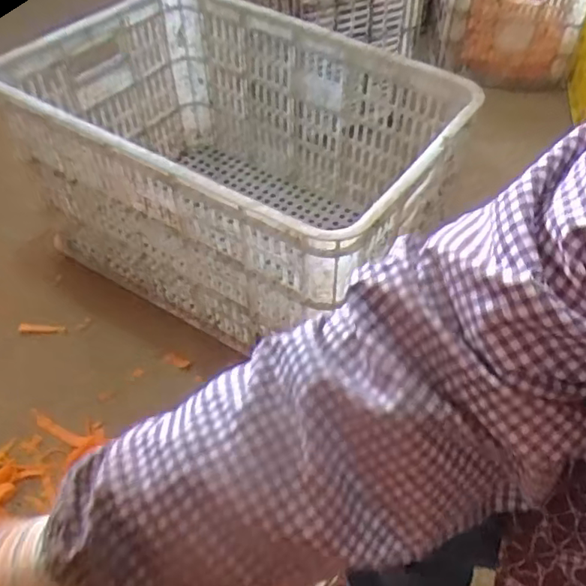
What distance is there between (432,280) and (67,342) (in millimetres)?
754

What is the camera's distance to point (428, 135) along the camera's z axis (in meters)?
0.873

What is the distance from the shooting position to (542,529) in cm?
31.1

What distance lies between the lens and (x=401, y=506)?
0.875ft

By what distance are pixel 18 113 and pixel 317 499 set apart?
29.07 inches

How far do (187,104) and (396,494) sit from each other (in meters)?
0.964

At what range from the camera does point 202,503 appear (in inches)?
10.10

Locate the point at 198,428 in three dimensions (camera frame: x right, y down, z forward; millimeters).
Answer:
(-43, 62, 275)

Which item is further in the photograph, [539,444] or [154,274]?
[154,274]

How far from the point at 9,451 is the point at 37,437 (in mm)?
35

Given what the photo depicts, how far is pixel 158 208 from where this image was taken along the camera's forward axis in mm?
784

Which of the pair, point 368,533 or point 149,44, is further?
point 149,44

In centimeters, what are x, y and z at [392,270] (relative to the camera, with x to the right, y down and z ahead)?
(4.5, -1.0, 26.5)

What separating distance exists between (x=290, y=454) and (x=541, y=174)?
16.1cm

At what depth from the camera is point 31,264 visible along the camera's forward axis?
0.965 m

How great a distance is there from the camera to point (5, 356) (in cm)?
88.1

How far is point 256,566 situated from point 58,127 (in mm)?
669

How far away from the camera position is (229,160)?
1.133 meters

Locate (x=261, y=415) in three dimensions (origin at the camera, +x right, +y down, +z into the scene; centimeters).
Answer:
(-1.4, 5.6, 27.0)

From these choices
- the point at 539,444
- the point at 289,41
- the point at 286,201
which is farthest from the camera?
the point at 286,201

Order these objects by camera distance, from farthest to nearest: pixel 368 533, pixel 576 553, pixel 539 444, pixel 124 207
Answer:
pixel 124 207 → pixel 576 553 → pixel 368 533 → pixel 539 444

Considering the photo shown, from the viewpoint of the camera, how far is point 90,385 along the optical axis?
862mm

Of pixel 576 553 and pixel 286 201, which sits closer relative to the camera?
pixel 576 553
